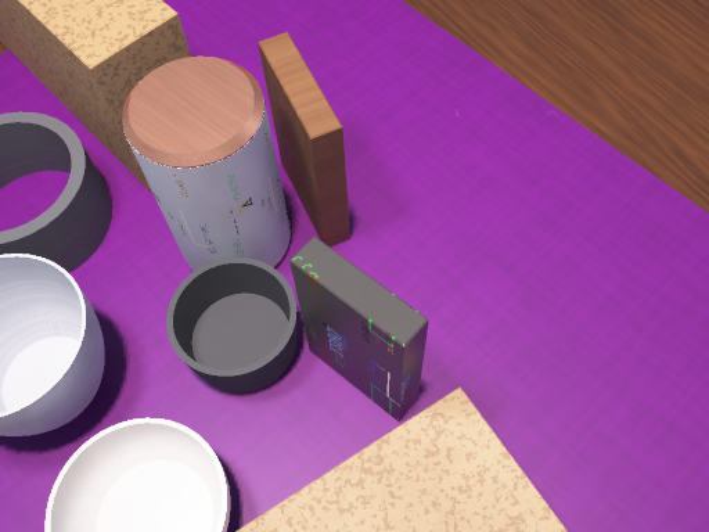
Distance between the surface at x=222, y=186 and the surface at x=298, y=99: 5.8 cm
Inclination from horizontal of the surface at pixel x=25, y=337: 63°
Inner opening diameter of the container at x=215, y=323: 6.1 cm
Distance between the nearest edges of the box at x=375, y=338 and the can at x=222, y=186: 5.0 cm
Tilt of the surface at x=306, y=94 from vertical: 90°
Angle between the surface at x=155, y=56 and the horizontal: 90°
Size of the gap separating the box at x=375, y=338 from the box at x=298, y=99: 5.2 cm
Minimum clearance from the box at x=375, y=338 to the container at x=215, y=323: 0.4 cm
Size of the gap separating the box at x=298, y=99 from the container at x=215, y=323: 4.0 cm
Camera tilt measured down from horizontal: 61°
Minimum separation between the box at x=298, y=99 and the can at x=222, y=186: 1.2 cm
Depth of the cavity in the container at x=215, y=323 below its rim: 3.0 cm
